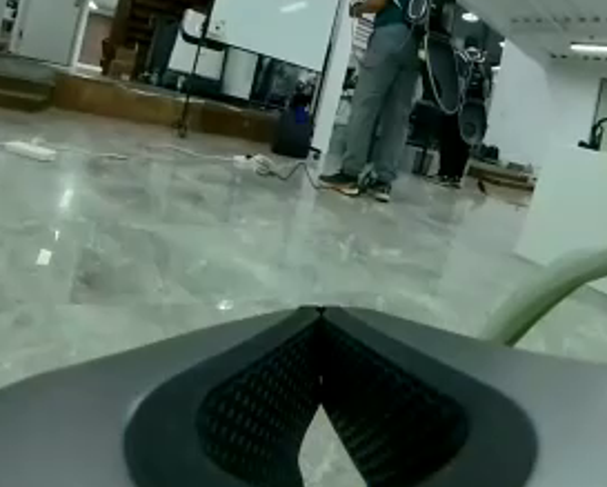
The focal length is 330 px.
1. Which is nearest the camera out of the whiteboard and the point at (x=501, y=7)? Reply in plain English.
In the depth comparison of the whiteboard and the point at (x=501, y=7), the closer one is the whiteboard.
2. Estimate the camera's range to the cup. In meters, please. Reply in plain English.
I can't tell, because I don't see any cup.
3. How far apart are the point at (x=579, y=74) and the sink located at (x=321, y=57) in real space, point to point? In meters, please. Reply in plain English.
I can't answer that: there isn't a sink in the photo.
